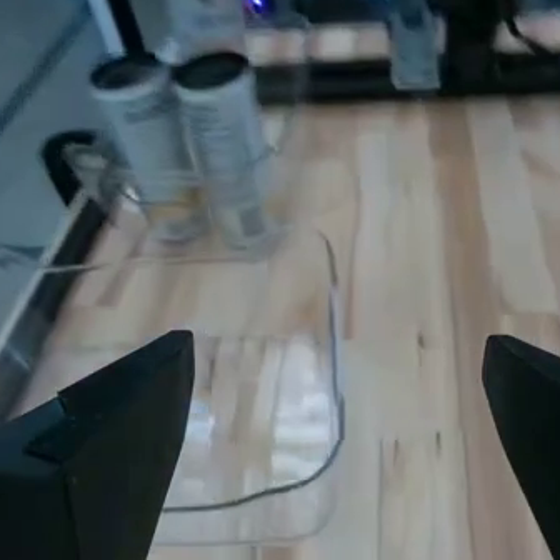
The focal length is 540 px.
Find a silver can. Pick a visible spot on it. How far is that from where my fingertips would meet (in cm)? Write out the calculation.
Where the fingertips would meet: pixel (343, 359), depth ~ 11.0 cm
Silver can: pixel (130, 77), depth ~ 39.4 cm
Forward = object depth - fingertip depth = 39.4 - 11.0 = 28.4 cm
Right of the fingertips ~ -12.9 cm
Down from the fingertips ~ -15.7 cm
Total distance = sqrt(forward**2 + right**2 + down**2) = sqrt(28.4**2 + (-12.9)**2 + (-15.7)**2) = 34.9 cm
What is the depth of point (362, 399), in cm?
37.3
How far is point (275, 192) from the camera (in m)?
0.504
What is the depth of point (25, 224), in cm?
188.6
